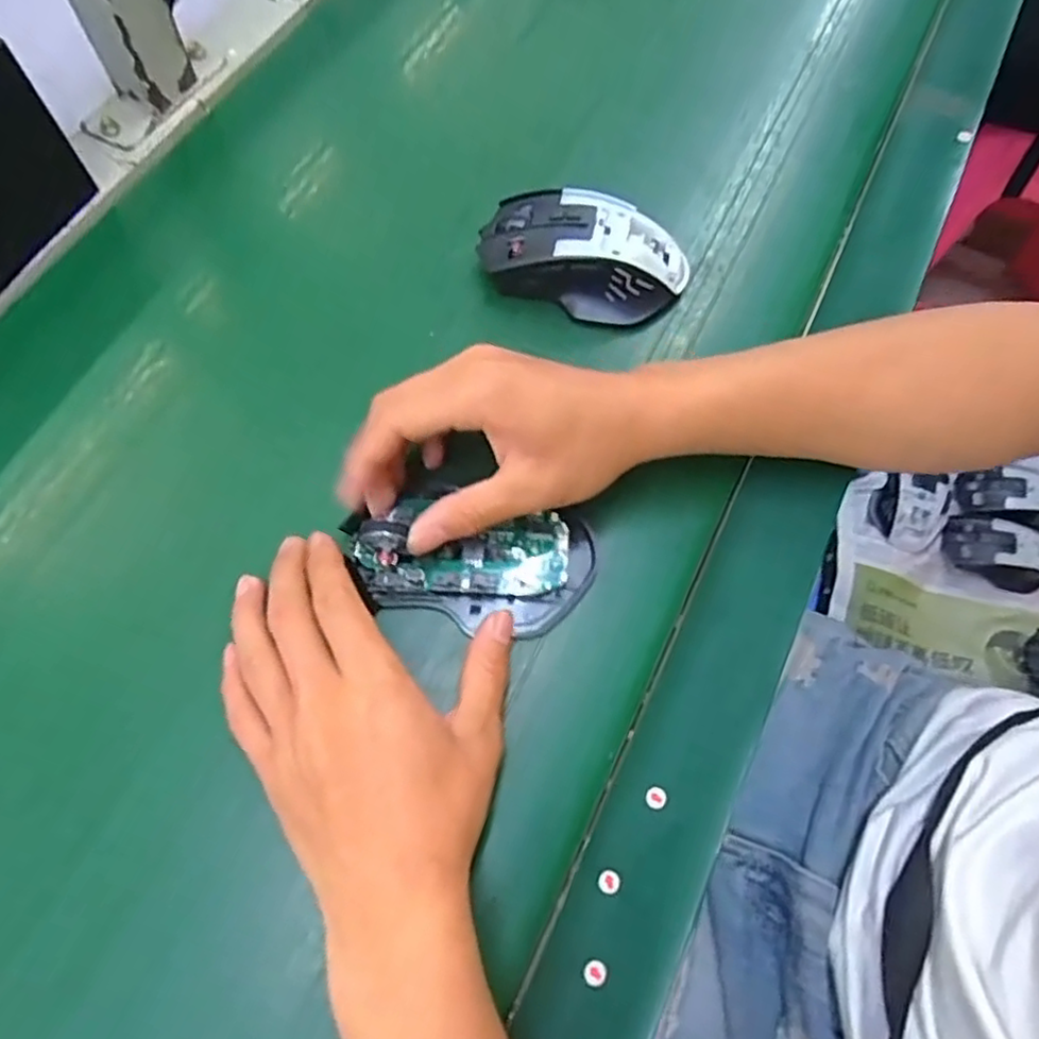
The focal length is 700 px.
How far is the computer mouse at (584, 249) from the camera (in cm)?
39.4
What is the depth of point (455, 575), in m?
0.31
